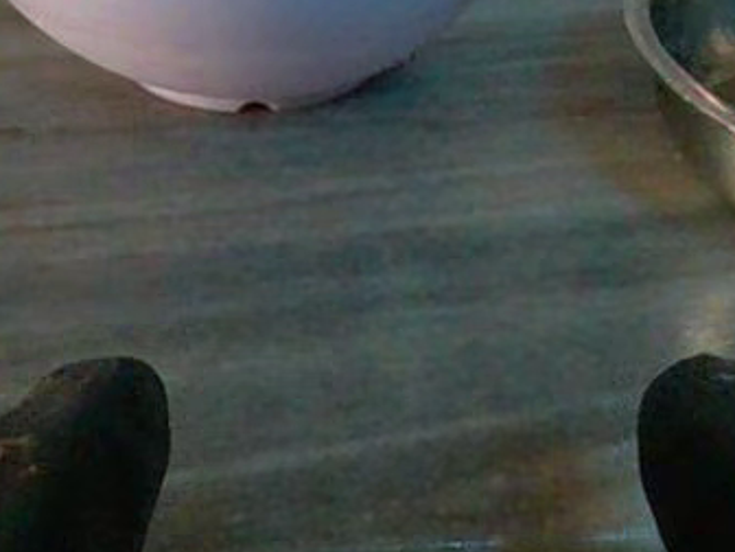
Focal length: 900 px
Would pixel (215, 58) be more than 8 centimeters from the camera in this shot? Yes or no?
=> yes
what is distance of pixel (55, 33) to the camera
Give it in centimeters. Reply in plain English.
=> I'd say 20.2 centimeters.
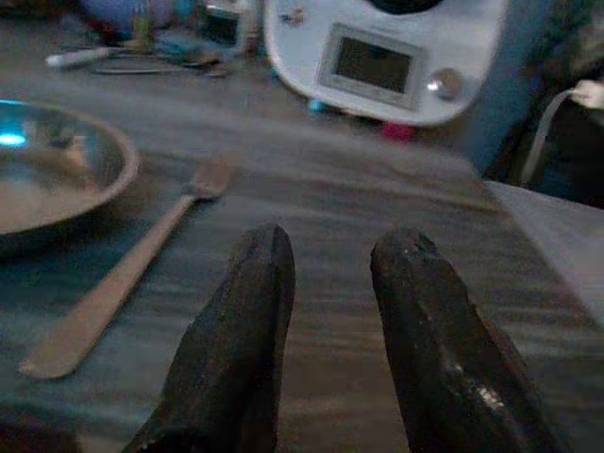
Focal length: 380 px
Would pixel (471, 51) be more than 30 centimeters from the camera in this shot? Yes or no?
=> yes
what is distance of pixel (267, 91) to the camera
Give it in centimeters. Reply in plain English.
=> I'd say 46.9 centimeters.
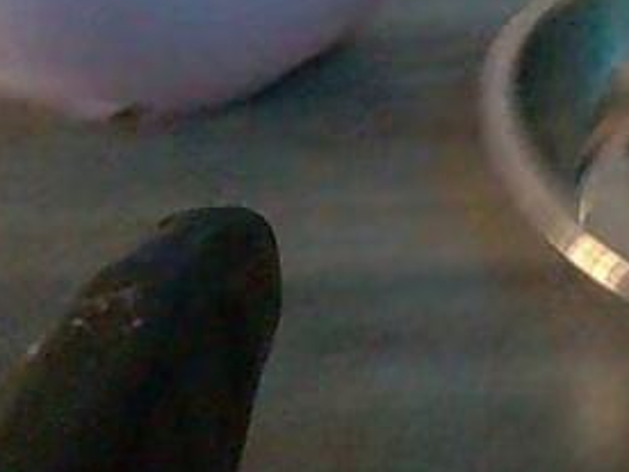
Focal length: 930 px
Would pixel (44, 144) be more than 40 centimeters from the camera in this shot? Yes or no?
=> no
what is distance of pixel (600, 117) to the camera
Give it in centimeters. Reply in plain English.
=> I'd say 19.3 centimeters.
